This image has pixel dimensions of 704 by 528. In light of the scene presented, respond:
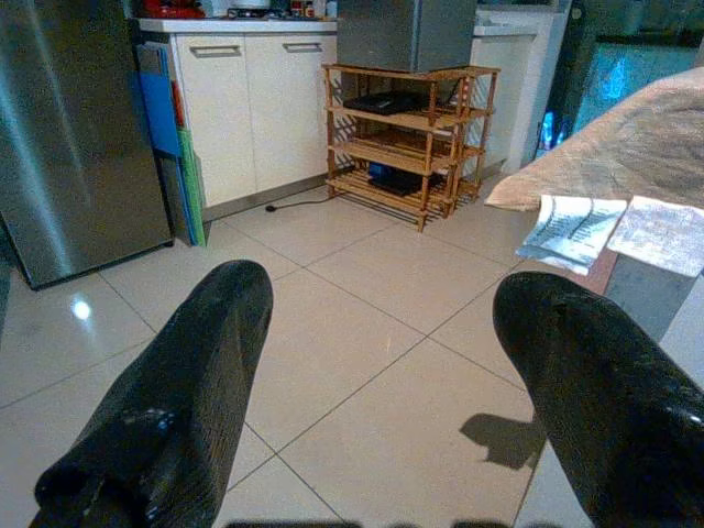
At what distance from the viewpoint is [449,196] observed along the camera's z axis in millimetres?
1770

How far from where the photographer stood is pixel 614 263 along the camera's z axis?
0.41 metres

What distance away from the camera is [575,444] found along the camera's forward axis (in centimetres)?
7.6

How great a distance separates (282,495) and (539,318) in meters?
0.86

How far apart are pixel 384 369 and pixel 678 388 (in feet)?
3.48

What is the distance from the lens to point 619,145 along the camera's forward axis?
36.2cm

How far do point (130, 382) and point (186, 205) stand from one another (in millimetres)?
1553

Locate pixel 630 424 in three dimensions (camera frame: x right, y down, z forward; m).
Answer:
(0.038, 0.023, 0.062)

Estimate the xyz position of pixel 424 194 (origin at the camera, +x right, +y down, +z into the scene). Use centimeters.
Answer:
(25.9, -24.1, 164.8)

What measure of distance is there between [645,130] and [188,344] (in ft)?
1.30

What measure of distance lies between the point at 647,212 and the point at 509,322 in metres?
0.34

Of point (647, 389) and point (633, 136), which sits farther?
point (633, 136)

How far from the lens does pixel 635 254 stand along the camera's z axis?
36.6cm

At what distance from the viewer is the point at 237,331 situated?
0.08m

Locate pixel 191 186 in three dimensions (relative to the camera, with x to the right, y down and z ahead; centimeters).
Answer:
(-53.7, -24.4, 148.7)

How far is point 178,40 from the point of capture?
1.38 metres

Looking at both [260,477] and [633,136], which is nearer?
[633,136]

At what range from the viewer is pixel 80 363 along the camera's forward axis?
1.09m

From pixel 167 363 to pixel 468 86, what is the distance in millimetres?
1740

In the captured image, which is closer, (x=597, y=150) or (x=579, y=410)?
(x=579, y=410)

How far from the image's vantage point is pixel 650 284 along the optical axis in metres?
0.40

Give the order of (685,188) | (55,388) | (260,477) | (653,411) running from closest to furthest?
(653,411)
(685,188)
(260,477)
(55,388)

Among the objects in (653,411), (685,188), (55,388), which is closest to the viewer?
(653,411)
